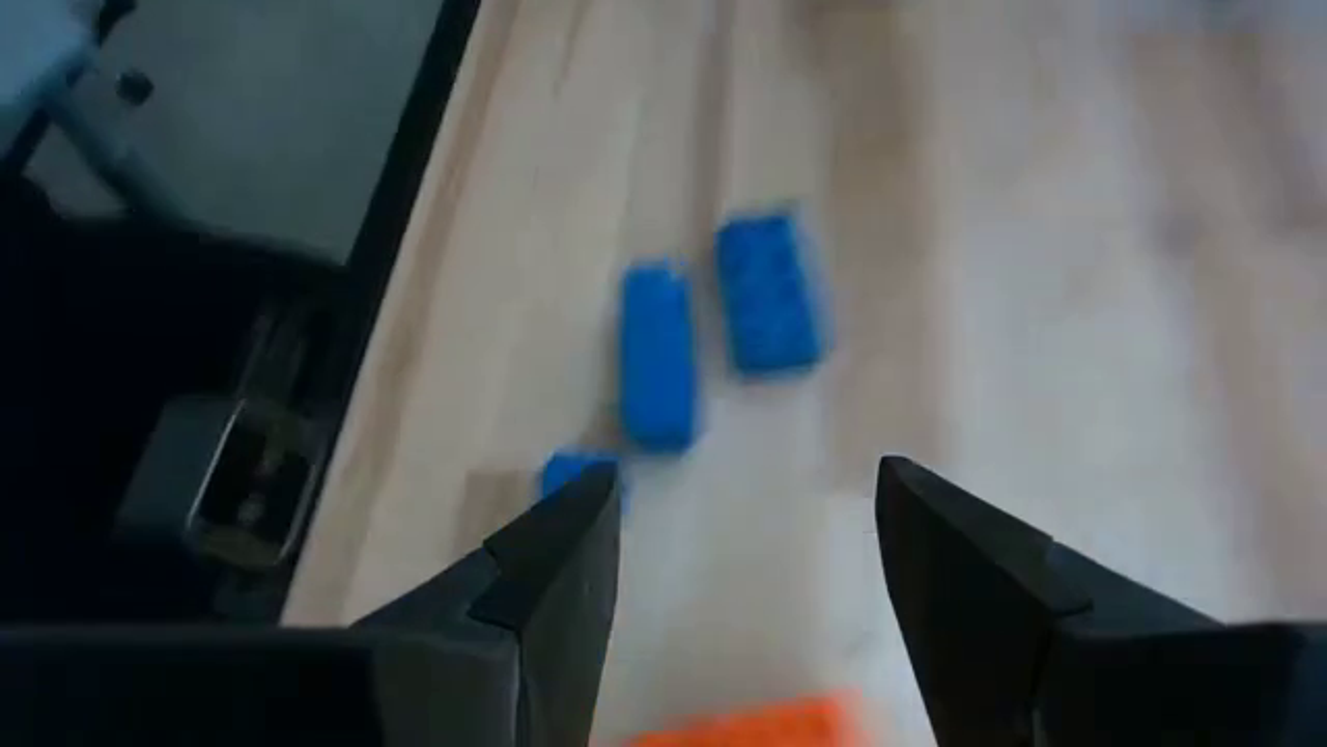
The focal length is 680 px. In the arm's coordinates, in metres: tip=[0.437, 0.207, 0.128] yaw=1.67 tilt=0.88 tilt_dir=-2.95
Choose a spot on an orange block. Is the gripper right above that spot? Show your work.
Orange block: pixel (822, 714)
Going straight down, the gripper lands at: (757, 627)
Gap right in the image ≈ 0.018 m
Gap up in the image ≈ -0.026 m
Image right, in the arm's axes = (cos(yaw), sin(yaw)) = (cos(1.67), sin(1.67)) = (-0.099, 0.995)
Image up, in the arm's axes = (-sin(yaw), cos(yaw)) = (-0.995, -0.099)
Move = gap right * image right + gap up * image up = 0.018 * (-0.099, 0.995) + (-0.026) * (-0.995, -0.099) = (0.024, 0.020) m
Goal = tip + move = (0.437, 0.207) + (0.024, 0.020) = (0.461, 0.227) m
Length of the move = sqrt(0.024^2 + 0.020^2) = 0.031 m
Lined up (within 0.02 m)? 0.031 >= 0.02, so no
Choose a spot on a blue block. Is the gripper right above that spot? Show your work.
Blue block: pixel (656, 345)
Going straight down, the gripper lands at: (757, 627)
Gap right in the image ≈ -0.029 m
Gap up in the image ≈ 0.085 m
Image right, in the arm's axes = (cos(yaw), sin(yaw)) = (cos(1.67), sin(1.67)) = (-0.099, 0.995)
Image up, in the arm's axes = (-sin(yaw), cos(yaw)) = (-0.995, -0.099)
Move = gap right * image right + gap up * image up = -0.029 * (-0.099, 0.995) + 0.085 * (-0.995, -0.099) = (-0.082, -0.037) m
Goal = tip + move = (0.437, 0.207) + (-0.082, -0.037) = (0.355, 0.170) m
Length of the move = sqrt((-0.082)^2 + (-0.037)^2) = 0.090 m
Lined up (within 0.02 m)? 0.090 >= 0.02, so no
